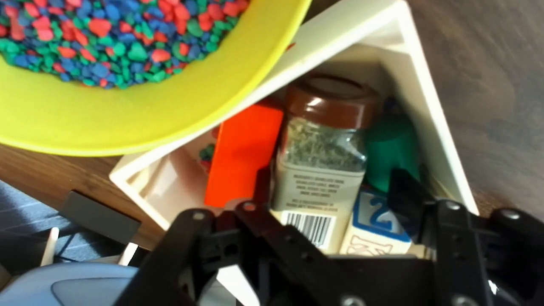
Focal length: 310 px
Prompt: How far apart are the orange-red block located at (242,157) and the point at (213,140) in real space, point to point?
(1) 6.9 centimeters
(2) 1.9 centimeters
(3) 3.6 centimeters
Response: 3

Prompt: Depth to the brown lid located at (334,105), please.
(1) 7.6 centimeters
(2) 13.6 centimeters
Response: 2

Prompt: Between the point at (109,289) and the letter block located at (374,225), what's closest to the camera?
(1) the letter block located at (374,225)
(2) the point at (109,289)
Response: 1

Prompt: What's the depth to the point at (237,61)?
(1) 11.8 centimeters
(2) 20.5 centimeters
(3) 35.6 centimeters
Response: 1

